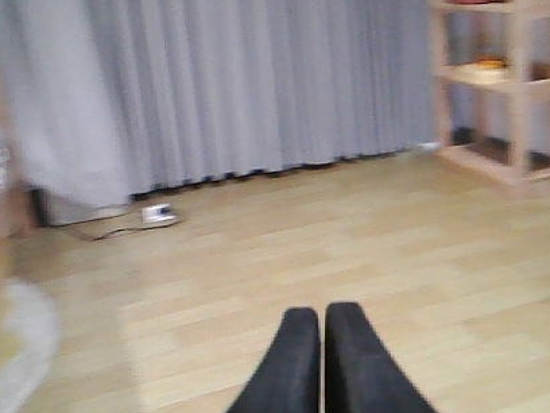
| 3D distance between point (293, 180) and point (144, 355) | 1.45 meters |
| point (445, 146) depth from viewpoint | 3.39 meters |
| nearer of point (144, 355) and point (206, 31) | Point (144, 355) |
